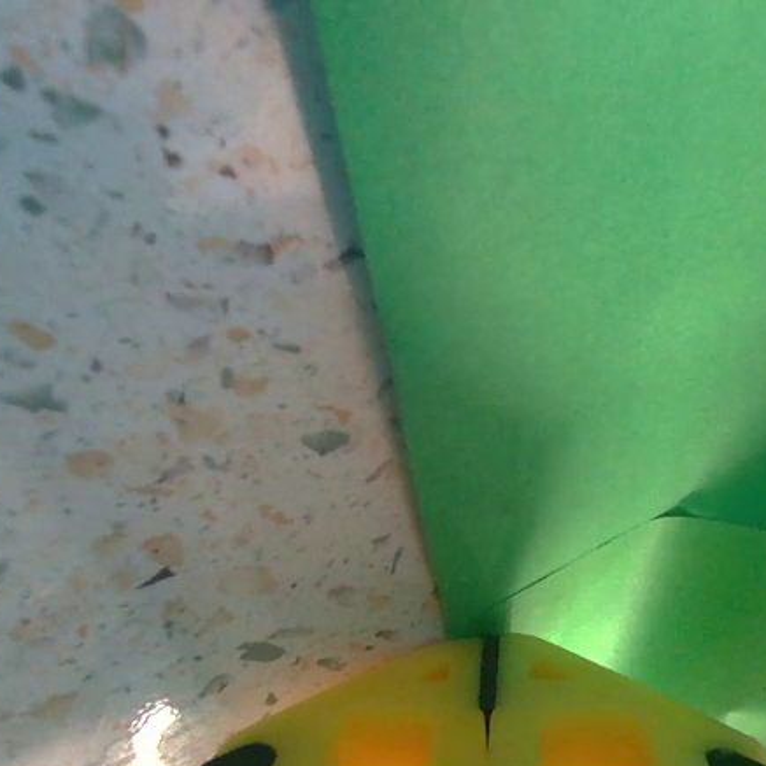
### Do we move right or left to line up with the thin bright green paper sheet @ (702, 253)? Answer in JSON.
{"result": "right"}

